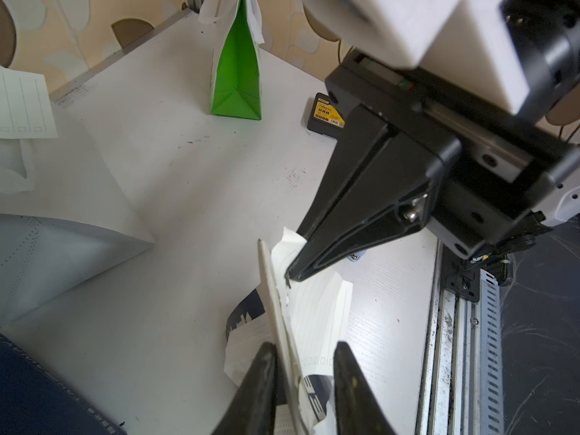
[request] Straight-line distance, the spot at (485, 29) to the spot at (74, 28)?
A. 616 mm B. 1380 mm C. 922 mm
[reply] A. 616 mm
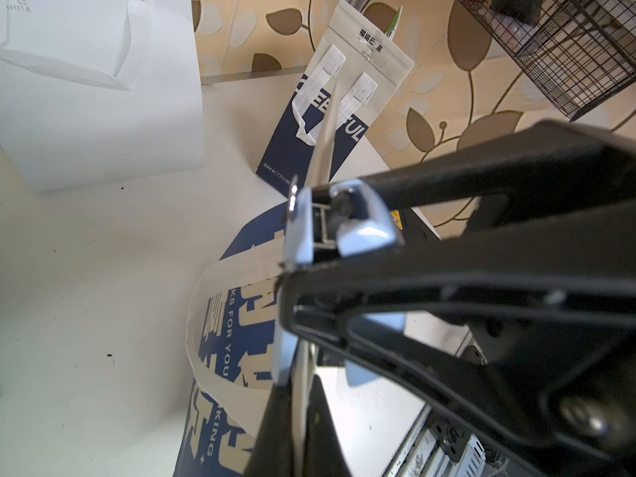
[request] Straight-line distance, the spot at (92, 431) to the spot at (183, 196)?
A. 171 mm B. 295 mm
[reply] B. 295 mm
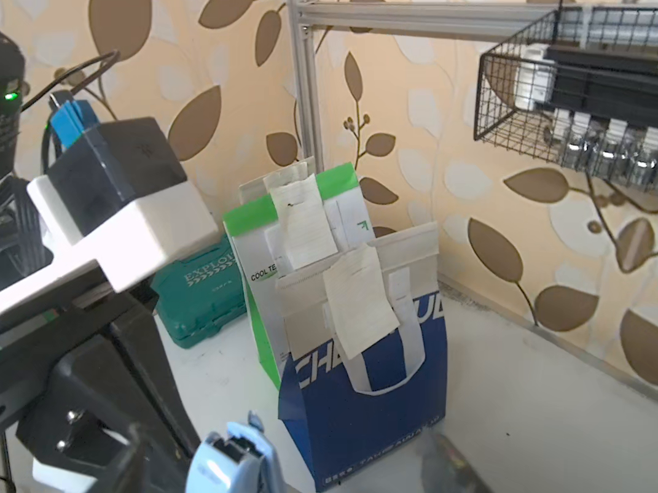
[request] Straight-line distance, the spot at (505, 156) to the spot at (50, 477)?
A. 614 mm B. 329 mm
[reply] A. 614 mm
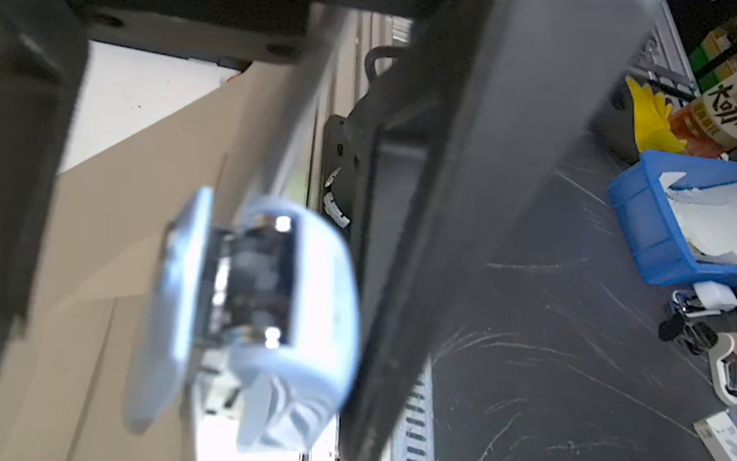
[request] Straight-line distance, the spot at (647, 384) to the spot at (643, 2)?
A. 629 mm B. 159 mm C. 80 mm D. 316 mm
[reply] A. 629 mm
